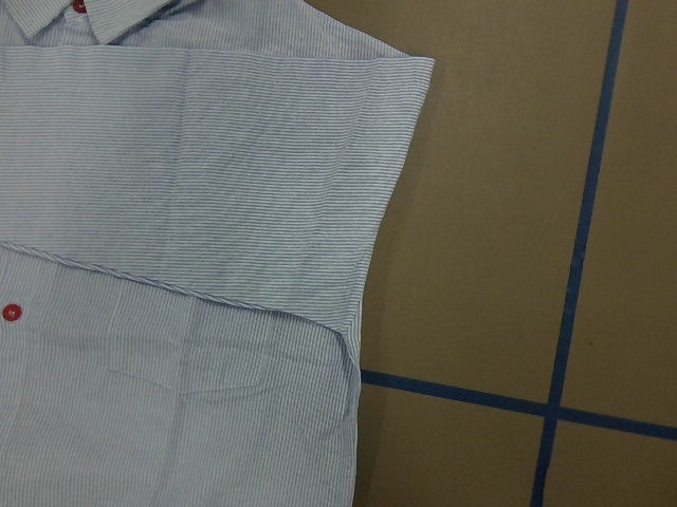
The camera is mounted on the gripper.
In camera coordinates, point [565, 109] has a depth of 393 millimetres.
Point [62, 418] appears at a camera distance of 354 millimetres.
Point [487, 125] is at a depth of 388 millimetres.
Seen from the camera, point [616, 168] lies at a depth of 392 millimetres.
